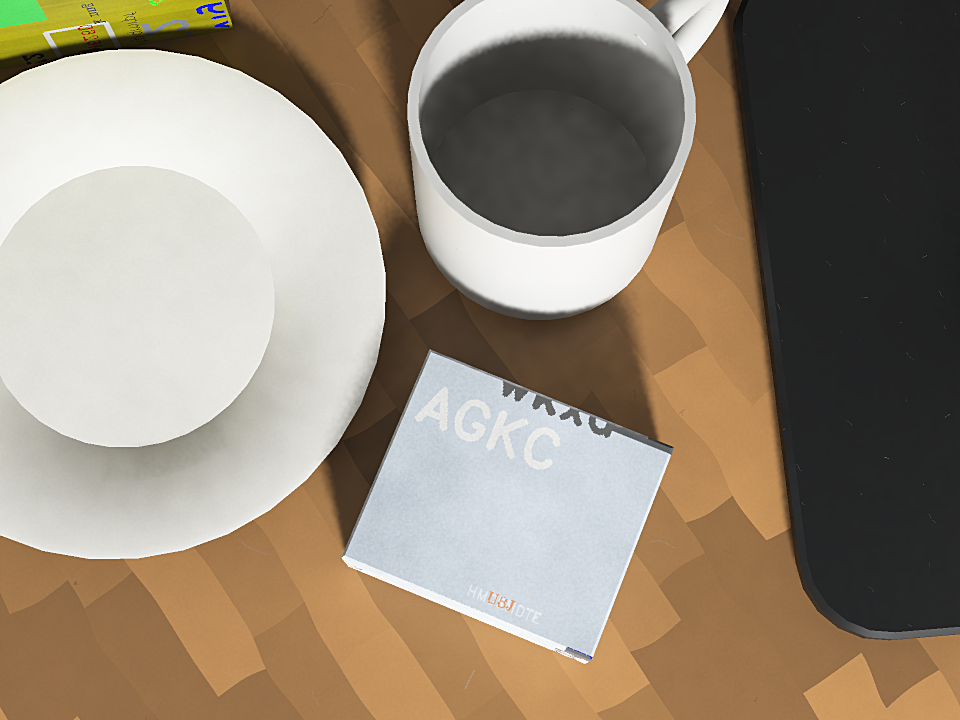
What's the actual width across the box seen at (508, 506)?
Roughly 78 millimetres
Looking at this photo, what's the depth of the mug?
Roughly 547 millimetres
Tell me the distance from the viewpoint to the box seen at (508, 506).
Roughly 497 millimetres
